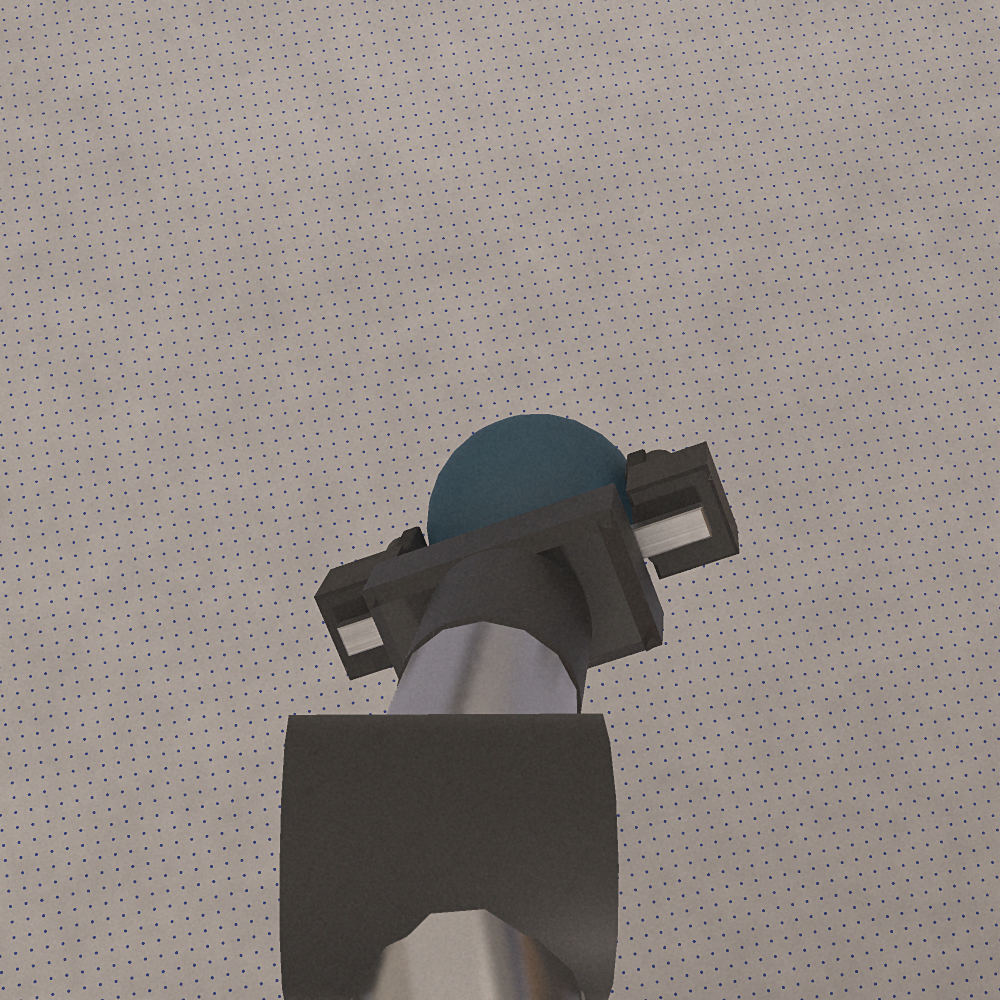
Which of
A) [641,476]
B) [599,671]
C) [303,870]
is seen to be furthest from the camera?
[599,671]

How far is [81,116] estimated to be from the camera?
1.637 m

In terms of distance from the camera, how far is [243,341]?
156.4cm

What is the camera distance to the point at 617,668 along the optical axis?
1.476m

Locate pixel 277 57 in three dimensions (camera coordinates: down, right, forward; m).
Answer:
(-0.422, -0.212, 1.672)

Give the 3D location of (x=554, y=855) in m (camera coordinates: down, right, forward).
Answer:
(0.062, 0.010, 0.306)

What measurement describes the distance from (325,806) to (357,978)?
32 millimetres

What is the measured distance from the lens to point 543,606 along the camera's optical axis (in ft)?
1.346

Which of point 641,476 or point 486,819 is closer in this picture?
point 486,819

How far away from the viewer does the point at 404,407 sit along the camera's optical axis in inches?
61.02

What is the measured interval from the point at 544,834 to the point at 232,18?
58.89 inches

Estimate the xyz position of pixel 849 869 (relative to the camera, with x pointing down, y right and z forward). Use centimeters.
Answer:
(30.0, 28.4, 142.6)

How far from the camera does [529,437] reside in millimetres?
509

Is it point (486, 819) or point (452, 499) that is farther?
point (452, 499)

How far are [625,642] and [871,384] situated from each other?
1.183 metres

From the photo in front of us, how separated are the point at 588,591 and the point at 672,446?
3.658 feet

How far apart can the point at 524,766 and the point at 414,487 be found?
1213 mm

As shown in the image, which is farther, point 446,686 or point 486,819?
point 446,686

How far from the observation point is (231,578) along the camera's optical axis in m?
1.485

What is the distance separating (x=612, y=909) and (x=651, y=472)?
19.5cm

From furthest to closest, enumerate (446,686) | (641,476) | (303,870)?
(641,476), (446,686), (303,870)

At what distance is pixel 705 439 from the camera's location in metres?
1.555

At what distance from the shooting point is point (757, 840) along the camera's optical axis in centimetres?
143.1
